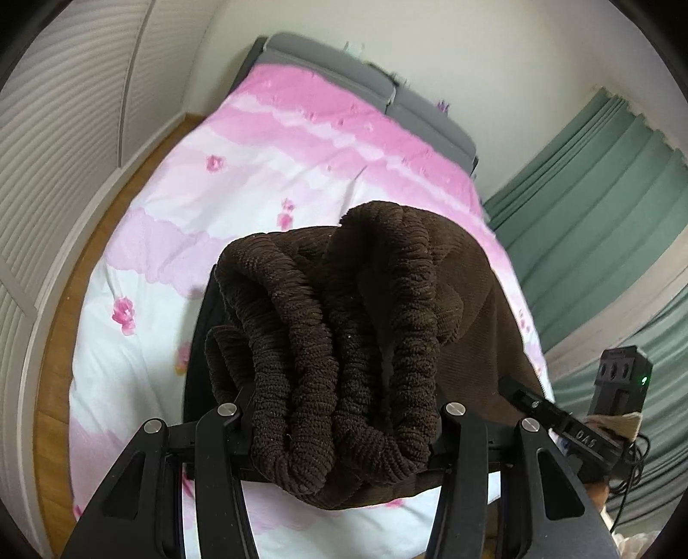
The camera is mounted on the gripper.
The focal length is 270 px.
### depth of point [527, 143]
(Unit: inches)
67.0 in or so.

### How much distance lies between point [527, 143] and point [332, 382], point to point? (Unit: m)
2.747 m or so.

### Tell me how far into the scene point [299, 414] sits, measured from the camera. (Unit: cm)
I'd estimate 7.8 cm.

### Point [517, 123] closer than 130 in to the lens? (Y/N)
Y

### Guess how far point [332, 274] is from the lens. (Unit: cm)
I'd estimate 9.7 cm.

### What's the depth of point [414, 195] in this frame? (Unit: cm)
Approximately 104.0 cm.

